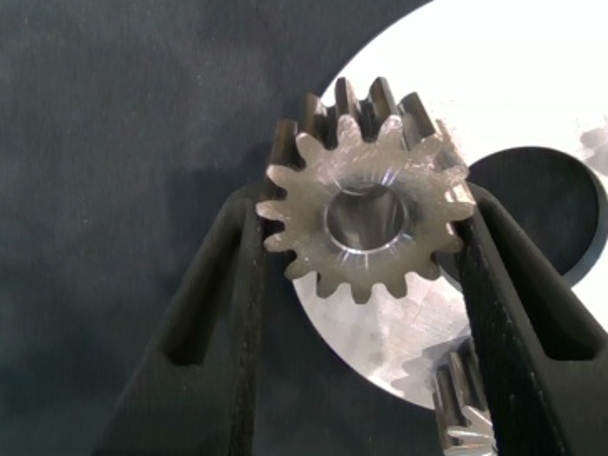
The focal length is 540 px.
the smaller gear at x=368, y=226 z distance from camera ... 0.111 meters
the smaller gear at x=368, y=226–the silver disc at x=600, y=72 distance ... 0.078 meters
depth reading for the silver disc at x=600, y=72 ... 0.137 meters
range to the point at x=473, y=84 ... 0.140 meters
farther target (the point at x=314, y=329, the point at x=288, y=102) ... The point at x=314, y=329
